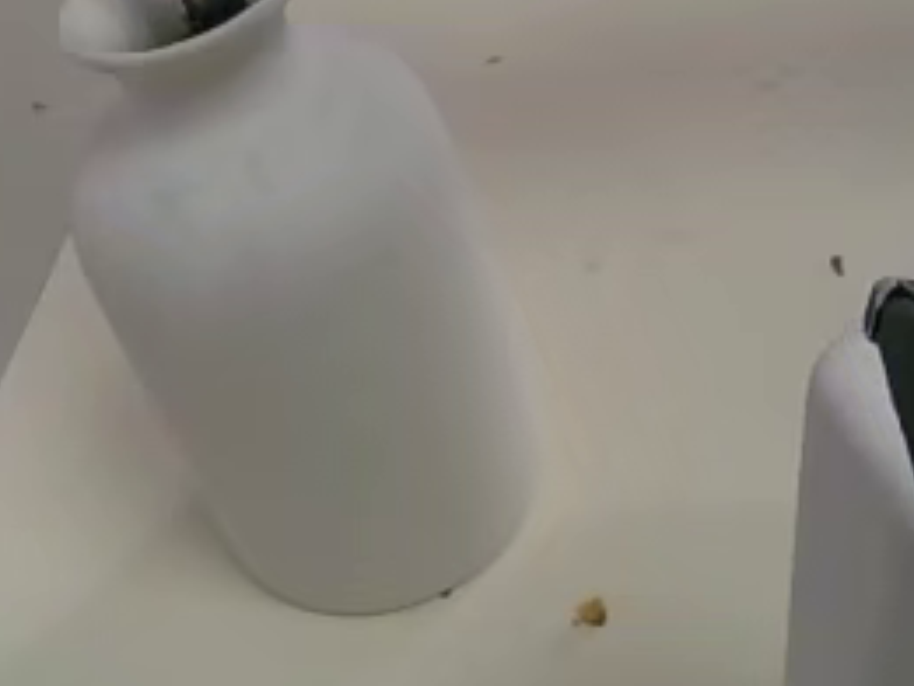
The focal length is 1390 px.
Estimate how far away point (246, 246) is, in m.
0.26
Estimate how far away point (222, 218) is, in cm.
25.8
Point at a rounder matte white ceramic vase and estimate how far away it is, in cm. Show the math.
Position in the image: (278, 239)
Opposite edges: (128, 352), (463, 184)
Apparent size = √((463 - 128)² + (352 - 184)²) = 375 px
Real size ≈ 7.8 cm
Distance from the camera = focal length · real size / apparent size = 1390 · 7.8 / 375 = 28.9 cm
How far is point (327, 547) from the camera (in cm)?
30.9
